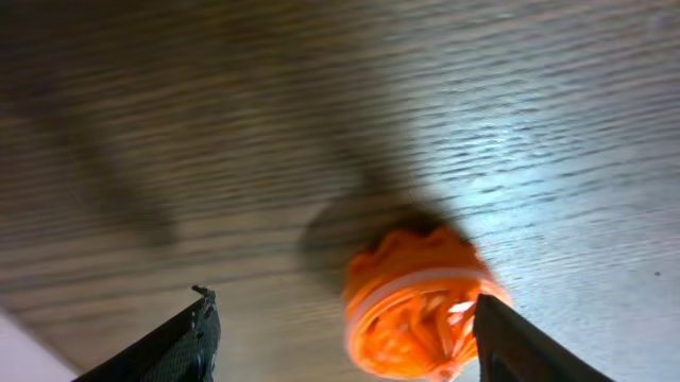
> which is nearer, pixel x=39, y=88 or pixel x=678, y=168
pixel x=39, y=88
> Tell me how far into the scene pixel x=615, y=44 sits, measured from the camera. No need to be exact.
about 8 cm
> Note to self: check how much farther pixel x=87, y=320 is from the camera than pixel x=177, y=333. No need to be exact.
about 5 cm
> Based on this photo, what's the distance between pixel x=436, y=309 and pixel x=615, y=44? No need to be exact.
about 8 cm
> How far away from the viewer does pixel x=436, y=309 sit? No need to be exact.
about 10 cm
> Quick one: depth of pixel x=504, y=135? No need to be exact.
about 10 cm
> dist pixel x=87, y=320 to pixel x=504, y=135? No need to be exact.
about 15 cm
